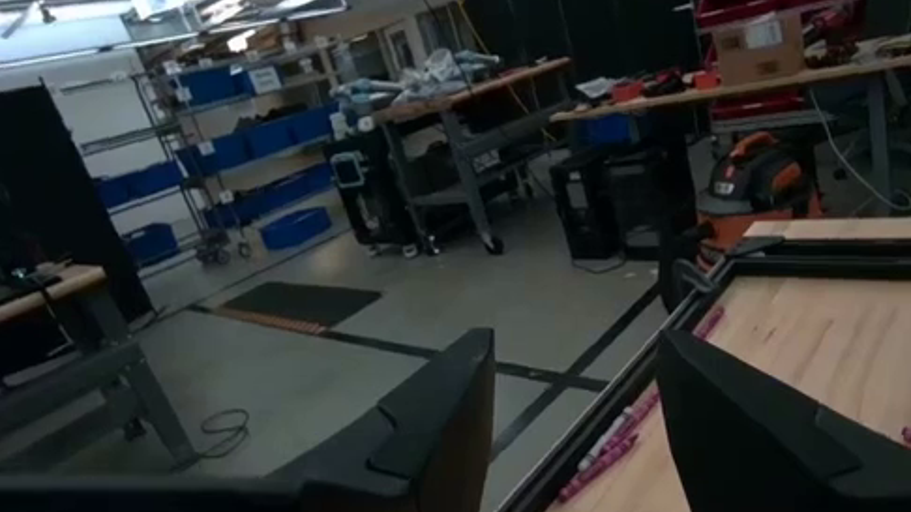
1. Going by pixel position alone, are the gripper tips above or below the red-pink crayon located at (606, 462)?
Above.
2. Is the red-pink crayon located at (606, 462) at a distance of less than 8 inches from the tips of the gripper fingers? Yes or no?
No.
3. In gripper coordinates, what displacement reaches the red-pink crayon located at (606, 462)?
Right by 2.0 inches; down by 10.9 inches; forward by 12.4 inches.
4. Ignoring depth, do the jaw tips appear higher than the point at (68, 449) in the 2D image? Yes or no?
Yes.
